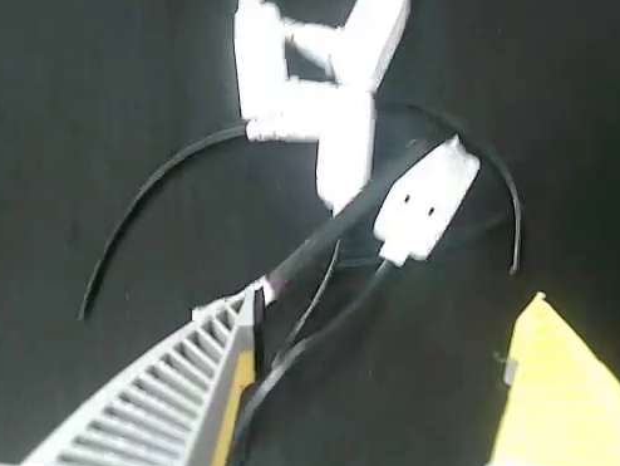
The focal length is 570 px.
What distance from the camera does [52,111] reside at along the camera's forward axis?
11.33 inches

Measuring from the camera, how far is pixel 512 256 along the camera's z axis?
0.269 m

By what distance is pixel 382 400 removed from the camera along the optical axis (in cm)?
26.5

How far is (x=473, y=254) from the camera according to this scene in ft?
0.886

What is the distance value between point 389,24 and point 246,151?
3.51 inches

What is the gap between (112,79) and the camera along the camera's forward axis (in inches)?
11.33

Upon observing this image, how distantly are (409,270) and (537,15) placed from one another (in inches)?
5.50

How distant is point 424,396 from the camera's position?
0.868 ft

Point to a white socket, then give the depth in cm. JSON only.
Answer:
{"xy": [426, 201], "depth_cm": 25.4}

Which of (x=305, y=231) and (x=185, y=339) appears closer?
(x=185, y=339)

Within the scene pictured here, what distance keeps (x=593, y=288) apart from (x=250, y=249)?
15.8cm

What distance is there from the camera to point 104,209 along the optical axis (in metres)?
0.281

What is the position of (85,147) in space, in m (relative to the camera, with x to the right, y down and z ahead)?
(-0.113, -0.043, 0.285)

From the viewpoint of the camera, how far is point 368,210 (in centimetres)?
25.1

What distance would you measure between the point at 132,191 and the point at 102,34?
85 mm

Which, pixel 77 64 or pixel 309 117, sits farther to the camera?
pixel 77 64

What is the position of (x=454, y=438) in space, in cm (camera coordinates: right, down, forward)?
(6.5, 9.2, 26.2)

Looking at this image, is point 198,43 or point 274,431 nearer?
point 274,431
